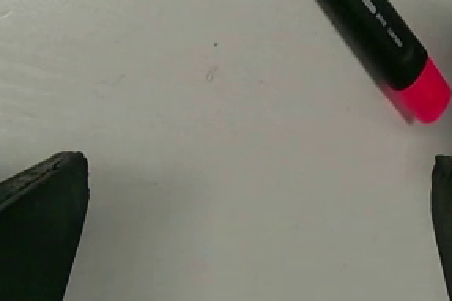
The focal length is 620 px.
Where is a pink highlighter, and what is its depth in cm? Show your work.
Location: (358, 7)
Edges: (362, 56), (404, 24)
Size in the image = sqrt((404 - 362)^2 + (56 - 24)^2) = 53 px
Physical size ≈ 2.6 cm
Depth = focal length * physical size / size in the image = 620 * 2.6 / 53 = 30.4 cm
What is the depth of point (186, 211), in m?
0.254
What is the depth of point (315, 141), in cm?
29.6
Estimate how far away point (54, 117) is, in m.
0.213
